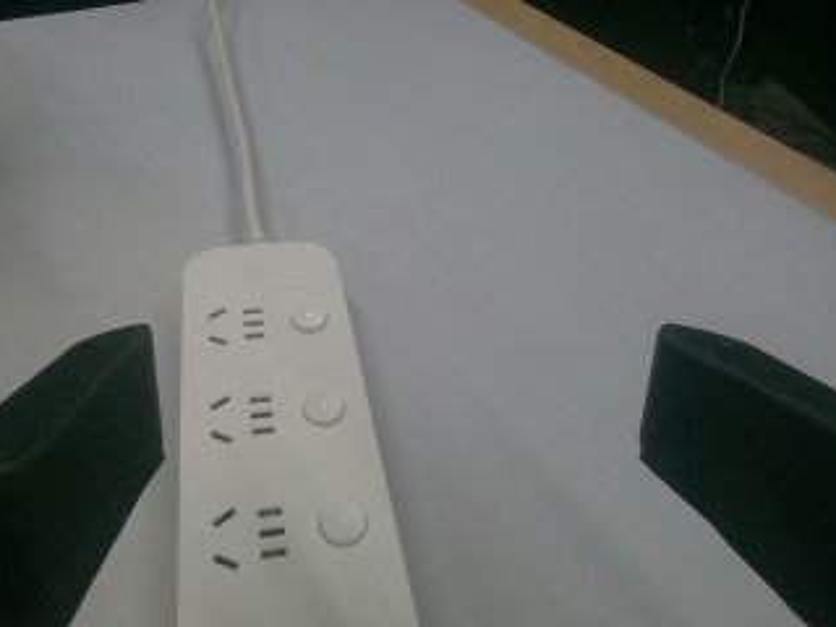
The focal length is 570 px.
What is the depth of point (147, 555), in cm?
19.8
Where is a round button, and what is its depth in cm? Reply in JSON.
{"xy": [343, 521], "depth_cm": 17.7}
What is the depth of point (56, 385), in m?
0.075
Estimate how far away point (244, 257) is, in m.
0.251
